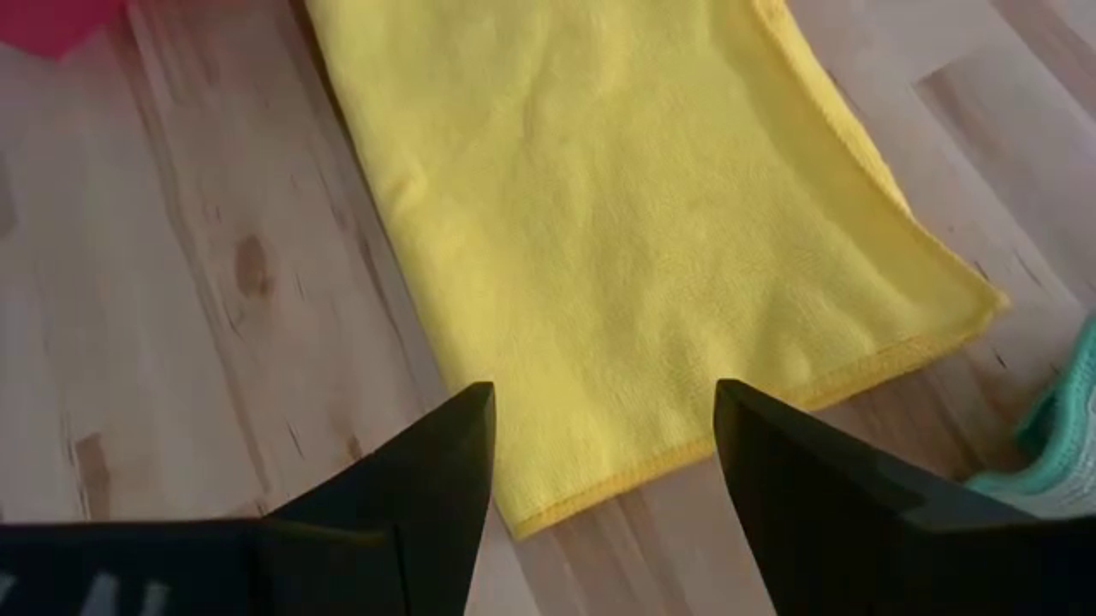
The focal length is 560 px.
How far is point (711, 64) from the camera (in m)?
0.239
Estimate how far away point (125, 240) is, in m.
0.278
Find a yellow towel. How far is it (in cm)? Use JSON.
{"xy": [660, 240], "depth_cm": 22.7}
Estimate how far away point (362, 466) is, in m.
0.071
